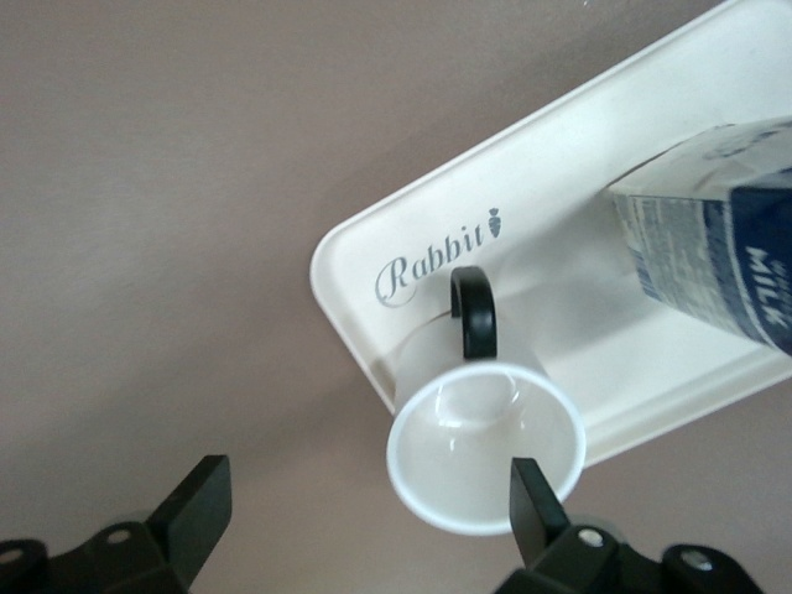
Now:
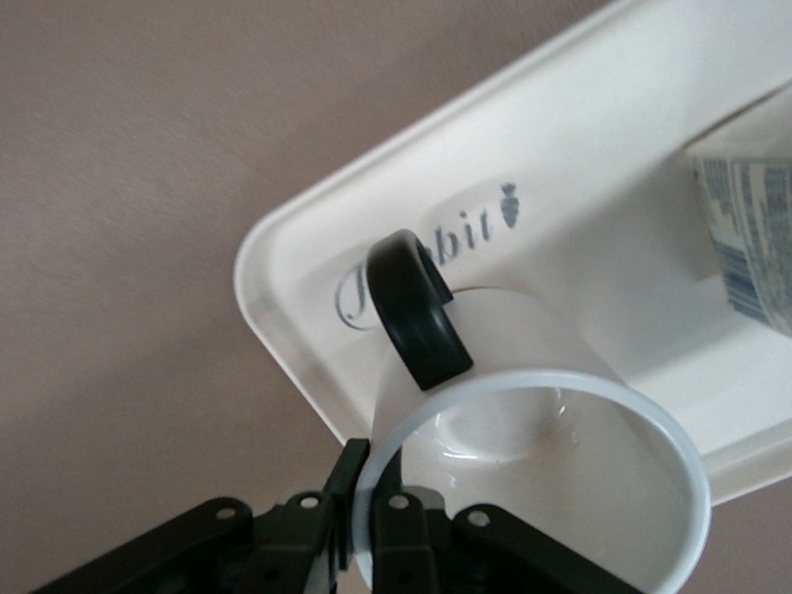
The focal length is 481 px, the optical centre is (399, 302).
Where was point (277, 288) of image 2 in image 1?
[337, 277]
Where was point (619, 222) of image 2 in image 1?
[567, 234]
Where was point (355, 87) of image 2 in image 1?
[396, 146]
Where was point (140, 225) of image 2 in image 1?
[247, 233]
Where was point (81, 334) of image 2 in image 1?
[196, 308]
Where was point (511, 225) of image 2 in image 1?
[496, 235]
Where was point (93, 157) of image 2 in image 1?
[221, 187]
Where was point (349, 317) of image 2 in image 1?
[384, 298]
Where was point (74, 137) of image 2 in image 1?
[211, 174]
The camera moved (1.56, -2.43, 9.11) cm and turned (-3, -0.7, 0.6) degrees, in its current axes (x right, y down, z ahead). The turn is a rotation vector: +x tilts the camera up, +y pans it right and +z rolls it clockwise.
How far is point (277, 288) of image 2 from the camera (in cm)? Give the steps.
Same point in image 1: (337, 277)
Lens distortion: small
With the camera's turn undone = (337, 277) rotated by (3, 0.7, -0.6) degrees = (342, 252)
Parallax in x = 342 - 277 = 65 px
Pixels from centre = 342 - 399 = -57 px
Depth = (focal length * move right - pixels from centre * move ahead) / parallax = (481 * 1.56 - (-57) * 9.11) / 65 = (750.36 - (-519.27)) / 65 = 1269.63 / 65 = 19.5 cm
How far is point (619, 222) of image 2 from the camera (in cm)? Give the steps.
Same point in image 1: (567, 234)
Lens distortion: small
With the camera's turn undone = (567, 234) rotated by (3, 0.7, -0.6) degrees = (574, 206)
Parallax in x = 574 - 619 = -45 px
Pixels from centre = 574 - 399 = 175 px
Depth = (focal length * move right - pixels from centre * move ahead) / parallax = (481 * 1.56 - 175 * 9.11) / (-45) = (750.36 - 1594.25) / (-45) = -843.89 / (-45) = 18.8 cm
